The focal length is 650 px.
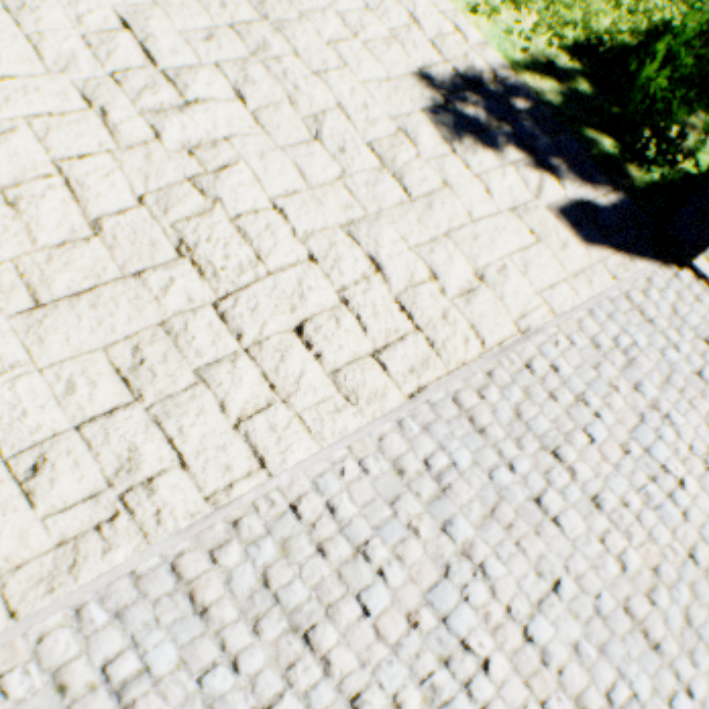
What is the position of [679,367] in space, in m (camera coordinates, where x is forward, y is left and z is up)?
(5.25, -2.60, -0.13)

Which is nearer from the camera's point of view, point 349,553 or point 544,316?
point 349,553

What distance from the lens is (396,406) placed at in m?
4.20

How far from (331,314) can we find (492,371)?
1.21 m

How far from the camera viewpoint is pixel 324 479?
12.3 feet

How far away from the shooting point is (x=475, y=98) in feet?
20.8

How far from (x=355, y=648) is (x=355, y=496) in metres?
0.86

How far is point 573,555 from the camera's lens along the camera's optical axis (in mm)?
3958

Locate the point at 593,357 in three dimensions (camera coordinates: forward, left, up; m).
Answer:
(5.02, -1.83, -0.05)

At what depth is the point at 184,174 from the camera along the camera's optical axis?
4672mm

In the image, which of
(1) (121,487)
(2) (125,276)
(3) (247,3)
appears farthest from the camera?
(3) (247,3)

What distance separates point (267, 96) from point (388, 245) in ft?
5.23

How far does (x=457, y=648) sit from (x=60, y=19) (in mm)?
5157

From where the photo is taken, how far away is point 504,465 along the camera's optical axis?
4.19m

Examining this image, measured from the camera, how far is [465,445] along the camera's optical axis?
4190 mm

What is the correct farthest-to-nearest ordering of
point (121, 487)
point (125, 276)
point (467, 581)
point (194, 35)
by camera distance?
point (194, 35) → point (125, 276) → point (467, 581) → point (121, 487)

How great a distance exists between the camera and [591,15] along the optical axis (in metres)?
7.94

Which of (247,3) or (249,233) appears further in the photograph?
(247,3)

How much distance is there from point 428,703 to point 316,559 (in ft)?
3.09

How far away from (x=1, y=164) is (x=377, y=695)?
3876mm

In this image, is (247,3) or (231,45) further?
(247,3)

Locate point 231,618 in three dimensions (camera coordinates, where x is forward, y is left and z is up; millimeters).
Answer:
(3150, 622, -1335)

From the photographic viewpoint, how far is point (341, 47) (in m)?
6.07
